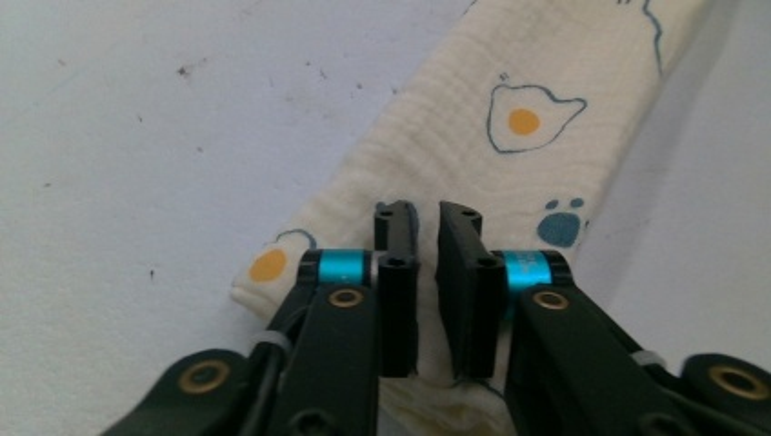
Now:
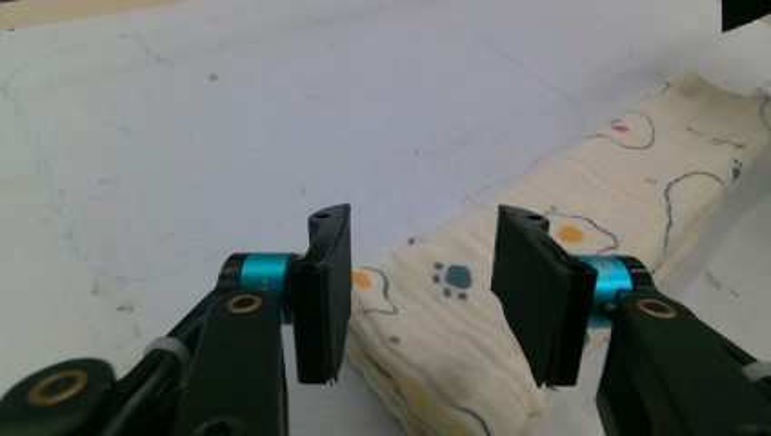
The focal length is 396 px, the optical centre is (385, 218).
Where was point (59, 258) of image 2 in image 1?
out of view
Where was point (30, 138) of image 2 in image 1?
out of view
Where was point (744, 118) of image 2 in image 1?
out of view
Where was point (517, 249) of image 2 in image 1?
on the gripper
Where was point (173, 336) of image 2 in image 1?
on the gripper
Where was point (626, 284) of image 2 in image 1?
on the gripper
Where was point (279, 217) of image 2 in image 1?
[41, 95]
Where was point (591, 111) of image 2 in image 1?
out of view
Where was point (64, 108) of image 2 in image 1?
out of view
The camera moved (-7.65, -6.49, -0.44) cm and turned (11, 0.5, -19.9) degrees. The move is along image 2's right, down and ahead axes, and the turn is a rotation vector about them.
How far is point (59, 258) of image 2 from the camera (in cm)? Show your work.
Same point in image 1: out of view, so can't triangulate
Estimated depth ~ 15.1 cm
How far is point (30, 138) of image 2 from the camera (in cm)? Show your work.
Same point in image 1: out of view, so can't triangulate
Estimated depth ~ 18.5 cm
